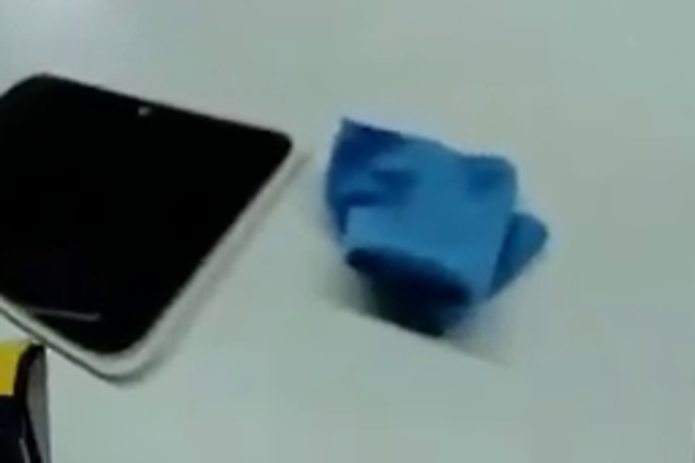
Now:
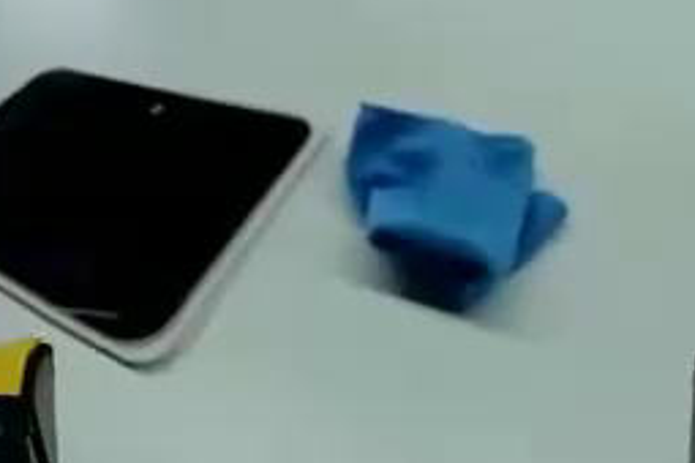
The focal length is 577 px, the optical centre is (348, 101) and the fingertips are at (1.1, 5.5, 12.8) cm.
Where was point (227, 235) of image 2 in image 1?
[207, 247]
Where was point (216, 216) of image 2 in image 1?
[197, 227]
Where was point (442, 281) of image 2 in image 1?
[420, 303]
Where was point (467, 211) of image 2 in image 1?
[446, 232]
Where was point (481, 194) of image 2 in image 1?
[461, 215]
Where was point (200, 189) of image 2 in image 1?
[181, 200]
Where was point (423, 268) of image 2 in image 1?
[401, 290]
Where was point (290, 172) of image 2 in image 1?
[270, 186]
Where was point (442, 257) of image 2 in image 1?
[420, 279]
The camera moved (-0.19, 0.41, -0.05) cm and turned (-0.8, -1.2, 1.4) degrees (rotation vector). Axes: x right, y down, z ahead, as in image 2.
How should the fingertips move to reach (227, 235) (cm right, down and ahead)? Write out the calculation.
In image 1: (207, 247)
Lens distortion: small
With the camera's turn undone = (207, 247) rotated by (0.8, 1.2, -1.4) degrees = (224, 241)
Disparity in y = 241 − 235 = 6 px, too small to triangulate
Estimated depth ≈ 24.9 cm
Right of the camera ≈ -5.4 cm
Down from the camera ≈ 6.0 cm
Offset = (right, down, depth) − fingertips = (-5.4, 6.0, 24.9) − (1.1, 5.5, 12.8) = (-6.5, 0.5, 12.1) cm
Between the fingers? no
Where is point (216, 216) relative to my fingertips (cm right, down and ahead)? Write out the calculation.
In image 1: (197, 227)
Lens distortion: small
With the camera's turn undone = (197, 227) rotated by (0.8, 1.2, -1.4) degrees = (213, 221)
Disparity in y = 221 − 216 = 5 px, too small to triangulate
Estimated depth ≈ 25.9 cm
Right of the camera ≈ -6.1 cm
Down from the camera ≈ 5.4 cm
Offset = (right, down, depth) − fingertips = (-6.1, 5.4, 25.9) − (1.1, 5.5, 12.8) = (-7.2, -0.1, 13.1) cm
Between the fingers? no
